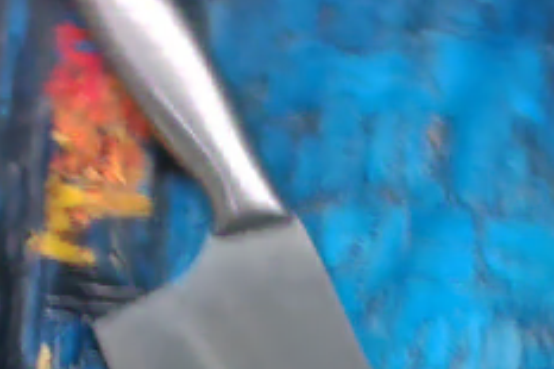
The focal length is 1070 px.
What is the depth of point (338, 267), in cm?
36.8
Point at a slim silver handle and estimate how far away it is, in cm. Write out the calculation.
Location: (141, 36)
Endpoints: (133, 94), (203, 50)
Span in the image = sqrt((203 - 133)**2 + (94 - 50)**2) = 83 px
Actual span ~ 2.8 cm
Depth = focal length * actual span / span in the image = 1070 * 2.8 / 83 = 36.1 cm
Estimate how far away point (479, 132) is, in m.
0.367
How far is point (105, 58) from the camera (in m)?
0.369
